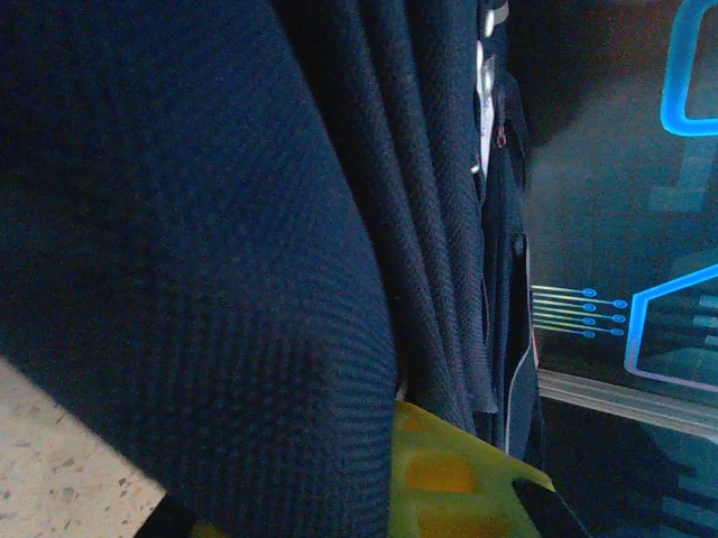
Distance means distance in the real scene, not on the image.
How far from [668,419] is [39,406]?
880 millimetres

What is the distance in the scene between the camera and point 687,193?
0.440 m

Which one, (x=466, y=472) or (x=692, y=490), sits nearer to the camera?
(x=466, y=472)

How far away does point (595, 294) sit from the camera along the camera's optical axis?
61.4 centimetres

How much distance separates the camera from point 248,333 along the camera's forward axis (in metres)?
0.051

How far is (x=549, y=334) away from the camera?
2.425 feet

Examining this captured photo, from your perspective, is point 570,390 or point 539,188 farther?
point 570,390

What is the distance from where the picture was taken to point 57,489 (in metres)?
0.130

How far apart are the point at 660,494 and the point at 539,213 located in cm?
51.3

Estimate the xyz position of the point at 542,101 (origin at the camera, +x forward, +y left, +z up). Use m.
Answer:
(0.430, -0.182, 0.166)

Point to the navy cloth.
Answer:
(224, 224)

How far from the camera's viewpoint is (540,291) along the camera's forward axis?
2.168ft

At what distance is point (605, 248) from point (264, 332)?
0.584m

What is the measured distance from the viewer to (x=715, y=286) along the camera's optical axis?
516mm

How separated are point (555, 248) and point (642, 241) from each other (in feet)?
0.325

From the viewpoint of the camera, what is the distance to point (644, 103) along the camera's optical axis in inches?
15.41

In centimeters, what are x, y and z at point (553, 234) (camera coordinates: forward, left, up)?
(55.9, -25.0, 4.3)

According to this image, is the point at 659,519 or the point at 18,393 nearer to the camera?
the point at 18,393
